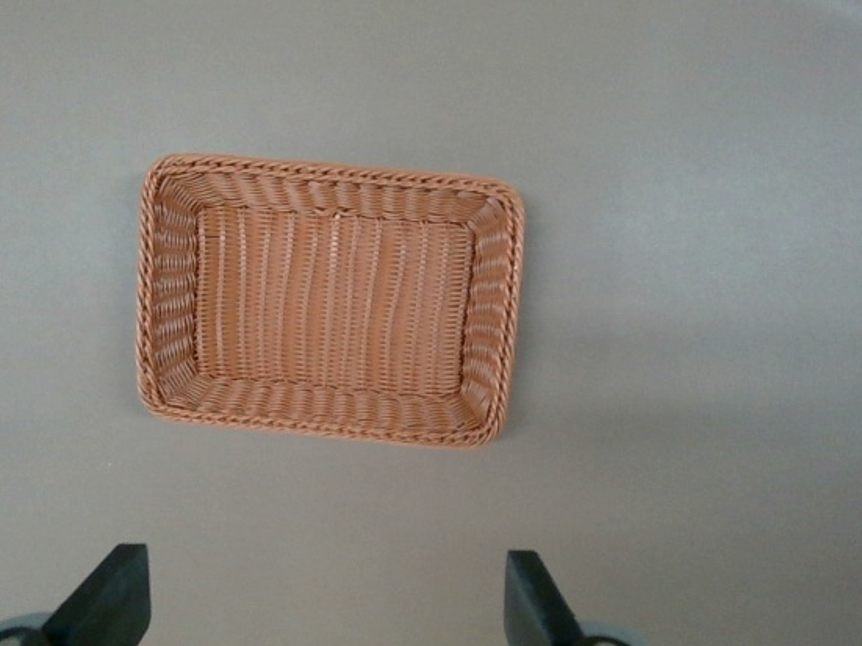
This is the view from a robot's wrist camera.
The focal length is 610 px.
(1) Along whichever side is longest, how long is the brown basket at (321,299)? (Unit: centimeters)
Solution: ~34.4 centimeters
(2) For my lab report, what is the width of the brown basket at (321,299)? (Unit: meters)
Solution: ~0.242 meters
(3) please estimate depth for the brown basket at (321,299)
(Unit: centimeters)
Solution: ~60.9 centimeters
